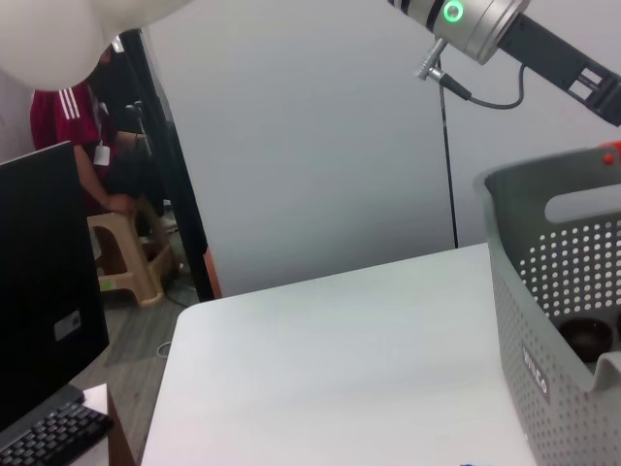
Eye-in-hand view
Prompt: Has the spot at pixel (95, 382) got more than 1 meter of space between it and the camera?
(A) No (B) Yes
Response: B

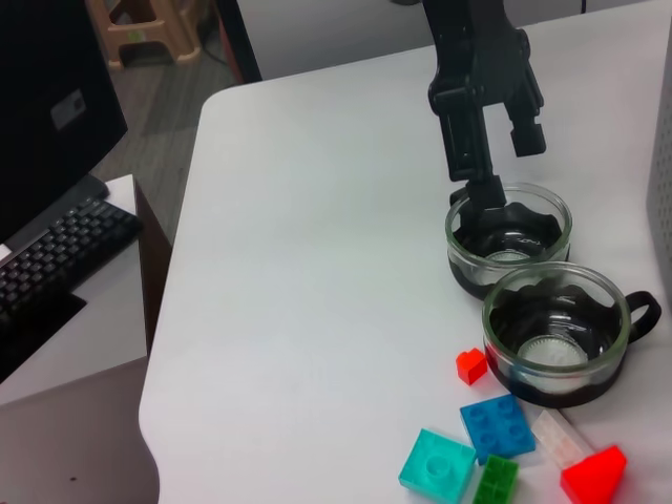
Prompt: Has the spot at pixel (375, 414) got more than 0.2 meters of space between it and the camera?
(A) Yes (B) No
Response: A

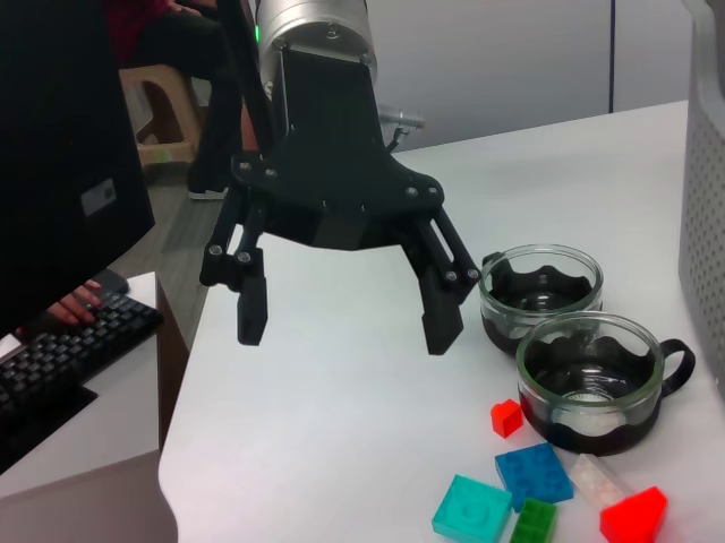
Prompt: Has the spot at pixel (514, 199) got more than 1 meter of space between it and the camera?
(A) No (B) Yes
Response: A

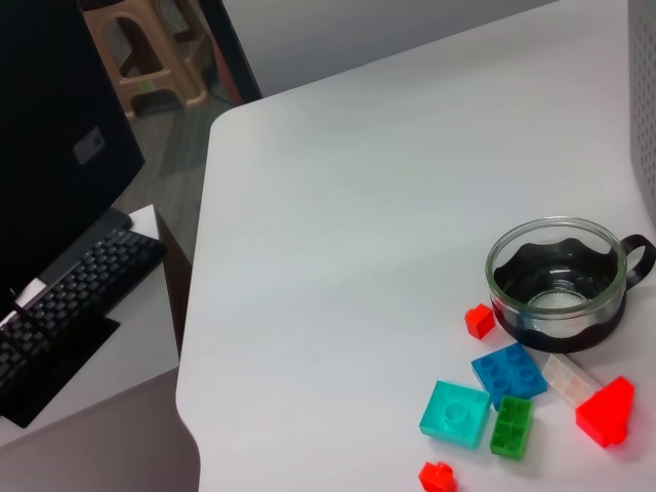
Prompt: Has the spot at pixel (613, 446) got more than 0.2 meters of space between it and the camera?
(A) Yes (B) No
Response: A

